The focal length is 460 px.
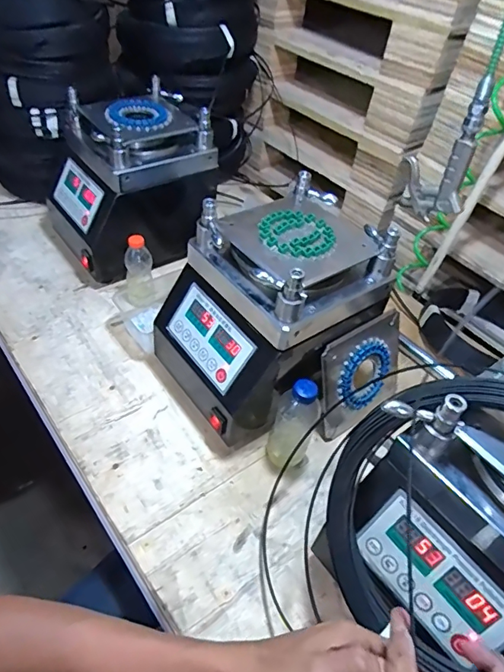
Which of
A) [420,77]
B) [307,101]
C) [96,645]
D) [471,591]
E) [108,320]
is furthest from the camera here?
[307,101]

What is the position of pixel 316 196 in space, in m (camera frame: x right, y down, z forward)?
(0.100, -0.219, 0.739)

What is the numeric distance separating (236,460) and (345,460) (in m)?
0.249

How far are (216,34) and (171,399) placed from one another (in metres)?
0.897

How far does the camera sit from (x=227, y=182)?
4.474 feet

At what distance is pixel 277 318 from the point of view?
575 mm

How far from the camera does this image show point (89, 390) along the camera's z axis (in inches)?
29.50

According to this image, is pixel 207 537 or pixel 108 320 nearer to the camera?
pixel 207 537

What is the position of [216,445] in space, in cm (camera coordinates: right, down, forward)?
(-5.5, 17.1, 70.6)

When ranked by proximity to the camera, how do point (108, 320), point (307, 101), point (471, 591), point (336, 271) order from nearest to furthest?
point (471, 591), point (336, 271), point (108, 320), point (307, 101)

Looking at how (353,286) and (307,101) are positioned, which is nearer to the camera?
(353,286)

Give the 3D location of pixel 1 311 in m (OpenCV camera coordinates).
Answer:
(-0.483, -0.046, 0.869)

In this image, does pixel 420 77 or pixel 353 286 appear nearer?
pixel 353 286

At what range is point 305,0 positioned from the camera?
4.122 ft

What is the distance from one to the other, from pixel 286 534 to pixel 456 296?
696 mm

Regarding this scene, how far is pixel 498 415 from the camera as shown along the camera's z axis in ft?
1.493

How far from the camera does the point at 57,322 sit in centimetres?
85.3

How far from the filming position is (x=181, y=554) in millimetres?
584

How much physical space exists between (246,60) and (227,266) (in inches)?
32.52

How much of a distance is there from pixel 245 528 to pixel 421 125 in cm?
90.7

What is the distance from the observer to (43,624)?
0.355m

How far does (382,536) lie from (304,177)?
1.671ft

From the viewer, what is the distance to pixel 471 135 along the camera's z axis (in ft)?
1.932
